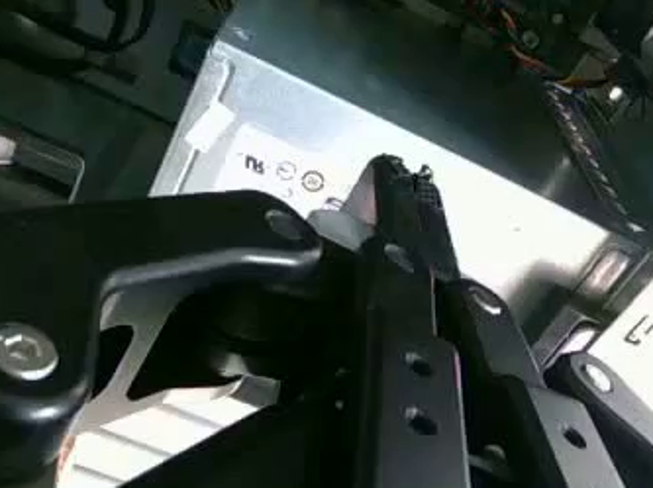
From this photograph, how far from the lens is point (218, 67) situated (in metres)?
0.209

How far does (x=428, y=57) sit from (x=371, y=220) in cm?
17.0

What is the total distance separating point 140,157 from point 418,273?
0.247m

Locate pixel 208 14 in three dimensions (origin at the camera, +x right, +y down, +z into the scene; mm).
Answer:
(-53, -103, 351)

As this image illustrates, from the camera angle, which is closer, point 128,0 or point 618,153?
point 618,153

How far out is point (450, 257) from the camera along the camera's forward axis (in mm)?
138

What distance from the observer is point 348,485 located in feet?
0.241

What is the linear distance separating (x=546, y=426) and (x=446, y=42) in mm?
270

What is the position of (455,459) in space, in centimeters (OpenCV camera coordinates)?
(1.3, 2.2, 8.0)

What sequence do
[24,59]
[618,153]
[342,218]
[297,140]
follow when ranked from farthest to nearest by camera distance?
[24,59]
[618,153]
[297,140]
[342,218]

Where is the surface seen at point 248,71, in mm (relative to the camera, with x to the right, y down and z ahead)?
(-21, -46, 209)

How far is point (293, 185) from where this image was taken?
0.740 ft

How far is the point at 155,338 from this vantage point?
10.1cm

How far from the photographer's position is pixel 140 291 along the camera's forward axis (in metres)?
0.092

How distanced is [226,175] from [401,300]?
127mm

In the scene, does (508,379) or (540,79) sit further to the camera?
(540,79)

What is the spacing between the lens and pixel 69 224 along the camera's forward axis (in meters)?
0.093

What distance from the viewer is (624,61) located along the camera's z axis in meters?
0.258

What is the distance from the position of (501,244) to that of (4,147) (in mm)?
149

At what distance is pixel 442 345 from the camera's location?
0.100 meters

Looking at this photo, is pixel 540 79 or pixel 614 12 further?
pixel 540 79

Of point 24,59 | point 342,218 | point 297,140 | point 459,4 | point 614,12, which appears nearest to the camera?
point 342,218

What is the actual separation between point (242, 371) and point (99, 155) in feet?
0.791
